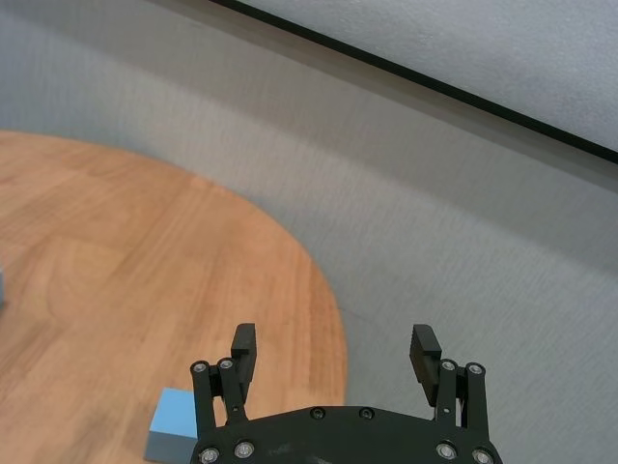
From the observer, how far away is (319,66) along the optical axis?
489 mm

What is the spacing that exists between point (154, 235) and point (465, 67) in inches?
15.71

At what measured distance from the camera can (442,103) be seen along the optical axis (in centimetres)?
46.8

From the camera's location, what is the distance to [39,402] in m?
0.238

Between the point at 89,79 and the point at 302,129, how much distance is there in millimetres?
349

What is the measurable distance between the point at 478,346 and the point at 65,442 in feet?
1.791

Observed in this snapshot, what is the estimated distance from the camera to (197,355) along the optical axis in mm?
308

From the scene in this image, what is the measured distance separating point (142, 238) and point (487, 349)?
0.516 metres

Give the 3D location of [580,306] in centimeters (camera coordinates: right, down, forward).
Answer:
(37.3, 10.0, 51.8)

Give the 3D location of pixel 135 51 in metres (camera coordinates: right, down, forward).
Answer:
(-0.251, -0.264, 0.547)

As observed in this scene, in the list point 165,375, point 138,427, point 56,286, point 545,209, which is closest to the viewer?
point 138,427

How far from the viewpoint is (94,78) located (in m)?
0.581

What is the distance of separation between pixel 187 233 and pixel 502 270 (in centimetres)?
42.4

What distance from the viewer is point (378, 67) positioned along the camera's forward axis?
17.66 inches

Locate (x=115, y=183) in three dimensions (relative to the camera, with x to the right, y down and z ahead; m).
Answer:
(-0.253, -0.067, 0.496)

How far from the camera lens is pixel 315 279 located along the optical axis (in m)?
0.457

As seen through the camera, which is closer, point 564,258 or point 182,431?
point 182,431

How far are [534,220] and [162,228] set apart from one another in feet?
1.530

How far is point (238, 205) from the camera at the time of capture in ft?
1.825

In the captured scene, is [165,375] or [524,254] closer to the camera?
[165,375]

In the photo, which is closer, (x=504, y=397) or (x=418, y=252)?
(x=418, y=252)

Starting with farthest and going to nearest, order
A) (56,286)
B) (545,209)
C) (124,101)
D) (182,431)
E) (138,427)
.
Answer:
(124,101), (545,209), (56,286), (138,427), (182,431)

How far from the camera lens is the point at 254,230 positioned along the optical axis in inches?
20.10
